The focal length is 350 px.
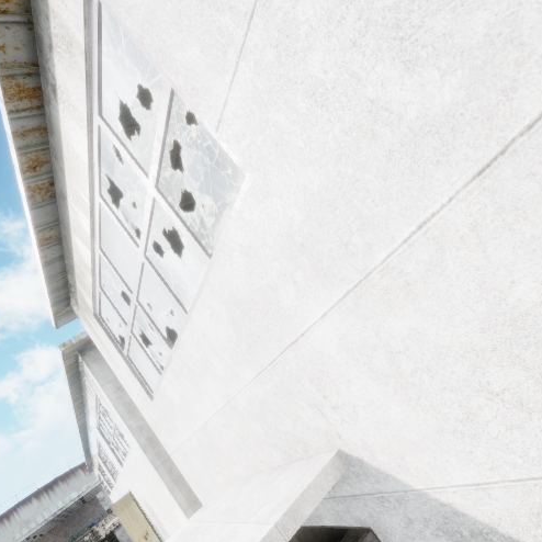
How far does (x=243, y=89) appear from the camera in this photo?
2.12 metres

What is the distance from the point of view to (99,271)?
19.1ft

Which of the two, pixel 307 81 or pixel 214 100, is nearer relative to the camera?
pixel 307 81

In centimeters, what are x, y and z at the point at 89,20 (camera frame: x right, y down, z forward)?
(-147, -202, 311)

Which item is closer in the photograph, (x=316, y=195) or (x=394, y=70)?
(x=394, y=70)

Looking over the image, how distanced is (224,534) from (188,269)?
7.62 m

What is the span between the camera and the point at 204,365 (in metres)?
4.09

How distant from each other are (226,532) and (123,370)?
4963mm

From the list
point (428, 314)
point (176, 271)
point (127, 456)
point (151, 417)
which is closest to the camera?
point (428, 314)

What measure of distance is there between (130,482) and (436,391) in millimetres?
17106

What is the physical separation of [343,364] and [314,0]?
1.99m

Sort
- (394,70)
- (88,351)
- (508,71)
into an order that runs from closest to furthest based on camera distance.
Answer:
(508,71) → (394,70) → (88,351)

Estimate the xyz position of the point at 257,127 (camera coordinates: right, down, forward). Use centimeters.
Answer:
(-8, -83, 215)

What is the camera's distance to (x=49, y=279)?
22.7ft

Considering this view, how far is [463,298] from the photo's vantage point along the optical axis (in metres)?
1.60

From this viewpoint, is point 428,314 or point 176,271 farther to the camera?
point 176,271

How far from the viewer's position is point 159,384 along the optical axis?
5.92 m

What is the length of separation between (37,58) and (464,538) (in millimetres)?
5791

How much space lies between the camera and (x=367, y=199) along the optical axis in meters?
1.79

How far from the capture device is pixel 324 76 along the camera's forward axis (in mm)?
1729

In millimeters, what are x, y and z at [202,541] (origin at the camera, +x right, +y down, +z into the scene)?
(-654, 2594, 3188)

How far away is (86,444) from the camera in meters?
21.8

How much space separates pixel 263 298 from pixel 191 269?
7.52 meters
